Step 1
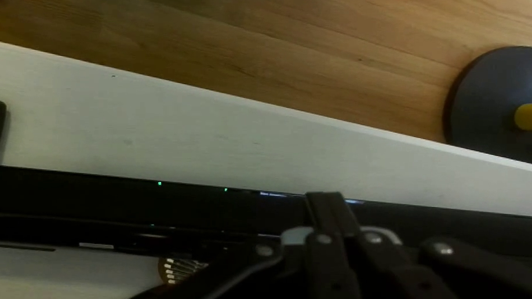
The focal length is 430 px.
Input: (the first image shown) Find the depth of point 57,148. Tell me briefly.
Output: The camera sees point 57,148 at a depth of 17.2 inches.
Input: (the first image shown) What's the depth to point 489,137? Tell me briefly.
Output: Seen from the camera, point 489,137 lies at a depth of 42.4 inches.
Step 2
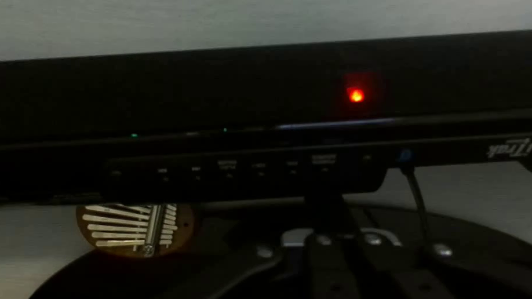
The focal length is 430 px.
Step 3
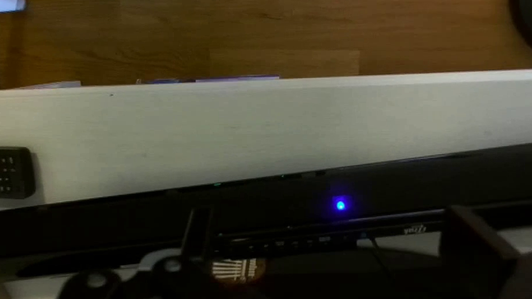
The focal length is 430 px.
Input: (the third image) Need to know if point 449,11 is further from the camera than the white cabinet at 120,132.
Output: yes
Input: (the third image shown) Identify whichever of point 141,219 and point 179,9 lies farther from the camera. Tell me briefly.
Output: Of point 141,219 and point 179,9, the one with the larger depth is point 179,9.
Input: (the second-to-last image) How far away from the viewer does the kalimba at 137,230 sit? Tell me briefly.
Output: The z-distance from the camera to the kalimba at 137,230 is 9.3 inches.
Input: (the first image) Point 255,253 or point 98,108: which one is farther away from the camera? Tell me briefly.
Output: Of the pair point 255,253 and point 98,108, the one farther out is point 98,108.
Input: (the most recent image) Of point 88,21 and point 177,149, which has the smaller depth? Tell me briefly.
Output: Weighing point 88,21 against point 177,149 for camera distance, the nearer is point 177,149.
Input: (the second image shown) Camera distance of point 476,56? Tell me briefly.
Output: The estimated depth of point 476,56 from the camera is 7.6 inches.
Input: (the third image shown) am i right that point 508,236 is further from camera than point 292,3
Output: no
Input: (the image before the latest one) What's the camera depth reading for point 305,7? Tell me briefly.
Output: From where the picture was taken, point 305,7 is about 9.3 inches away.
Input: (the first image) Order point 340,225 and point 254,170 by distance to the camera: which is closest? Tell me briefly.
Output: Weighing point 340,225 against point 254,170 for camera distance, the nearer is point 340,225.
